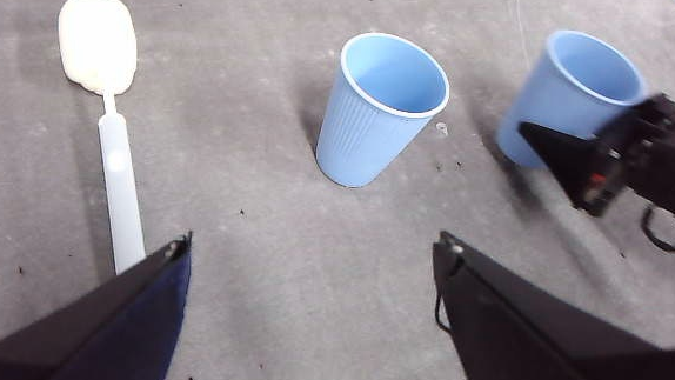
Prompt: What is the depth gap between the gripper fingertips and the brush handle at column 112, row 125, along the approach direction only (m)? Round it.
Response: about 0.26 metres

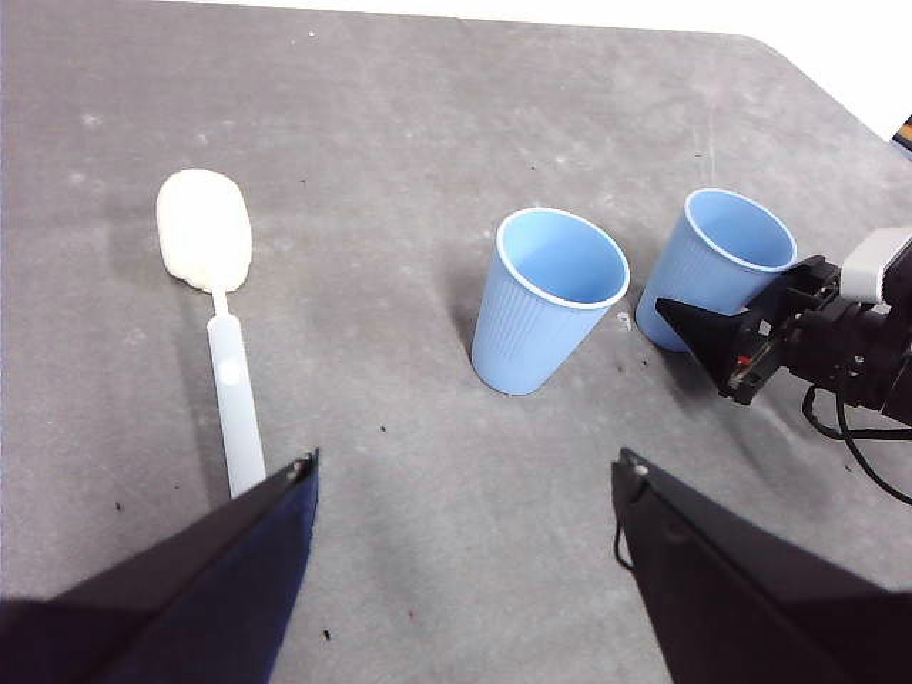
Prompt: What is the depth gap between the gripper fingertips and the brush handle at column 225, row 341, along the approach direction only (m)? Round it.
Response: about 0.25 metres

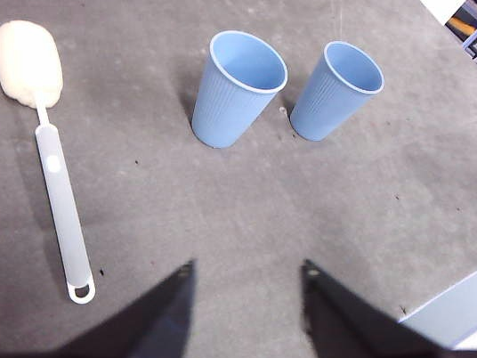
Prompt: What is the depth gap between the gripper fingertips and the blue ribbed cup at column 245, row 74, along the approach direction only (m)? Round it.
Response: about 0.36 metres

